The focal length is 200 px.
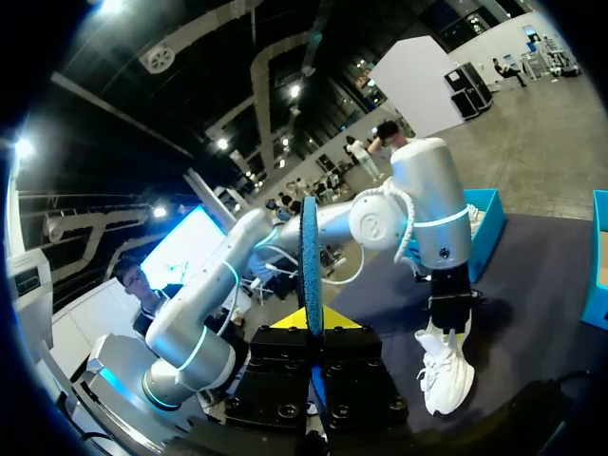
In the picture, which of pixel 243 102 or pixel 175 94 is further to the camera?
pixel 243 102

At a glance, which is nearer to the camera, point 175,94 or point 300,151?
point 175,94

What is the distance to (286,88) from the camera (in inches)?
208.69

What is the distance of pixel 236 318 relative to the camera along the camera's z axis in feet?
12.38

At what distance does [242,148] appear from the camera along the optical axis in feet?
21.92

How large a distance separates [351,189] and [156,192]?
6223 mm

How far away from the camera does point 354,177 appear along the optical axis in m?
6.48

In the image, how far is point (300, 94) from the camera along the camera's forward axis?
20.207 ft

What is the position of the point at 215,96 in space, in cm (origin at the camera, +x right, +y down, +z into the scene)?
(-267.5, -359.6, 382.1)

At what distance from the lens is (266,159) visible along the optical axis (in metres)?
7.03

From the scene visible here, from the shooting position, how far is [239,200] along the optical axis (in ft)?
22.18

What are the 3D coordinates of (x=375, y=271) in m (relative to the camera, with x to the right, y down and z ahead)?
(0.281, 0.181, 0.923)

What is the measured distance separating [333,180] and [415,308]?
6247 mm

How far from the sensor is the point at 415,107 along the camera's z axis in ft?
15.15

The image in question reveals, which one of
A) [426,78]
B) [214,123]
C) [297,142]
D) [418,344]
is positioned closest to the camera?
[418,344]

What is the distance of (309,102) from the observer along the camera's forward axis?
262.54 inches

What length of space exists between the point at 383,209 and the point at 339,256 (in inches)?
121.83

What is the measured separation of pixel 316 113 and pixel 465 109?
5.52 m

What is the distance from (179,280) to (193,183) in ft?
17.89

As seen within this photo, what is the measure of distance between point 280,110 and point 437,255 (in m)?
7.54

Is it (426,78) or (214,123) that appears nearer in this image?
(426,78)

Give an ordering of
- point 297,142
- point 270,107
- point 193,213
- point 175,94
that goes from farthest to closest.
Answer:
point 297,142
point 270,107
point 175,94
point 193,213

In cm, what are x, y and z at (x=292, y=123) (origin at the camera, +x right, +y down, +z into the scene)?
(-98.8, -434.3, 696.8)
